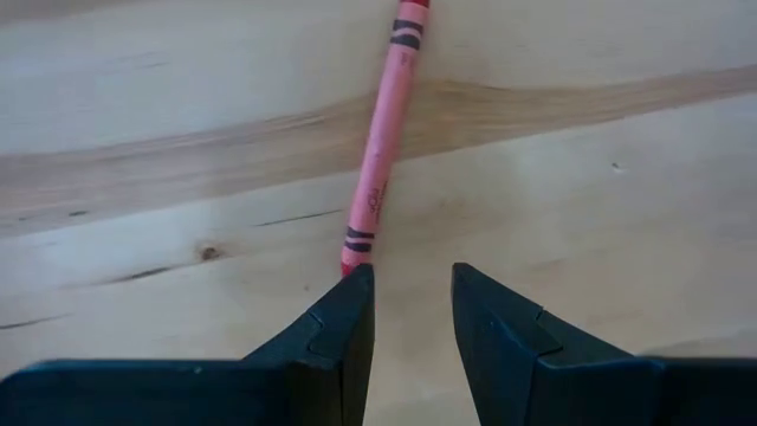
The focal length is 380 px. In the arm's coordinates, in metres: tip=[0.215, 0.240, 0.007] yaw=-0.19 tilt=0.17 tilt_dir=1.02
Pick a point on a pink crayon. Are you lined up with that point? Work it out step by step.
Pink crayon: at (381, 144)
Spot straight below the gripper: (408, 263)
Offset right in the picture ≈ -0.009 m
Offset up in the picture ≈ 0.039 m
Picture right, in the arm's axes = (cos(yaw), sin(yaw)) = (cos(-0.19), sin(-0.19)) = (0.982, -0.189)
Picture up, in the arm's axes = (-sin(yaw), cos(yaw)) = (0.189, 0.982)
Move = offset right × picture right + offset up × picture up = -0.009 × (0.982, -0.189) + 0.039 × (0.189, 0.982) = (-0.001, 0.040) m
Target = tip + move = (0.215, 0.240) + (-0.001, 0.040) = (0.214, 0.280) m
Length of the move = √((-0.001)² + 0.040²) = 0.040 m
Lined up (within 0.02 m)? 0.040 ≥ 0.02, so no
